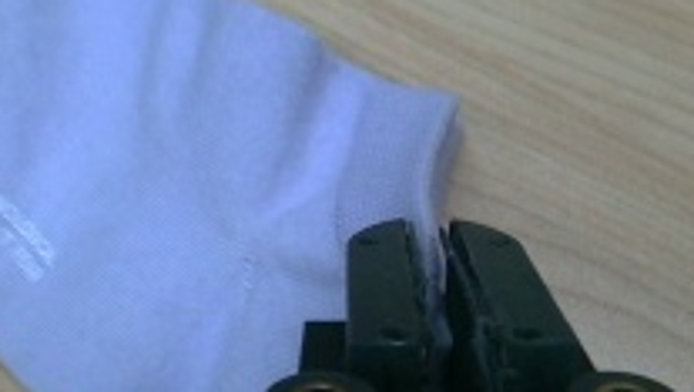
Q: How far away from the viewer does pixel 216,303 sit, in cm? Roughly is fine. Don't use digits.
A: Twelve centimetres
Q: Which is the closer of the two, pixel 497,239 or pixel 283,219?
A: Pixel 497,239
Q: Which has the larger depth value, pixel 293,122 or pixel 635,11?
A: Pixel 635,11
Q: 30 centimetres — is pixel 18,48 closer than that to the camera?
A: Yes
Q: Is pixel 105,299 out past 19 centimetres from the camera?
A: No
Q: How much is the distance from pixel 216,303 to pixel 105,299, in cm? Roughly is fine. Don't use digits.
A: Two centimetres
